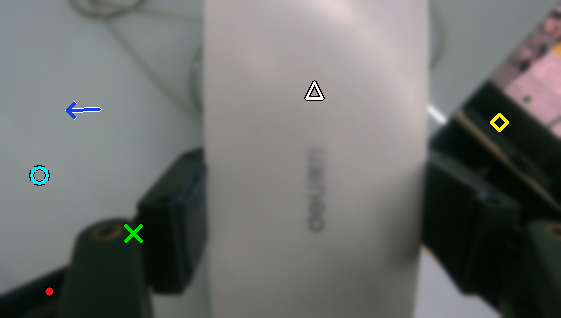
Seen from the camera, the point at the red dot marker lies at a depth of 62 millimeters.
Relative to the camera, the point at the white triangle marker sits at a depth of 86 millimeters.
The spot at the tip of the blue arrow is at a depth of 131 millimeters.
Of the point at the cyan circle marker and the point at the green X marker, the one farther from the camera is the point at the cyan circle marker.
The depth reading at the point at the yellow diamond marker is 1324 millimeters.
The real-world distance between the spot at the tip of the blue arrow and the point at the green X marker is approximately 94 millimeters.
